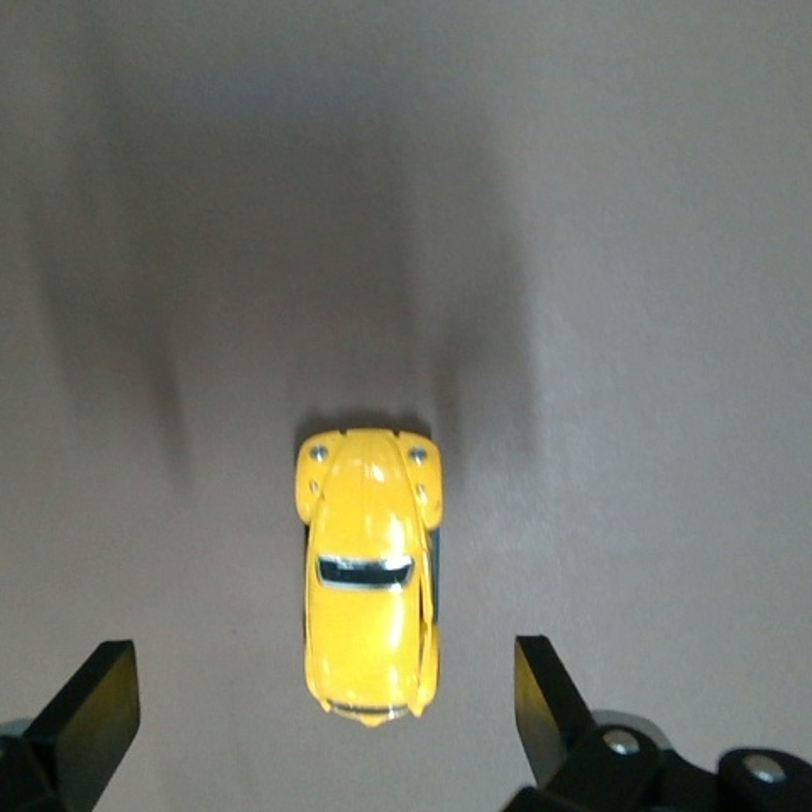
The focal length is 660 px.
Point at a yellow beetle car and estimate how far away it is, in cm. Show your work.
Location: (369, 482)
Edge pixels: (369, 428), (369, 724)
Size in the image = 724 - 428 = 296 px
Real size ≈ 9.1 cm
Depth = focal length · real size / size in the image = 660 · 9.1 / 296 = 20.3 cm
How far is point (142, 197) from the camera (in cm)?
20.7
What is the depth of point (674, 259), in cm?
19.8
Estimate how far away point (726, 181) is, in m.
0.192
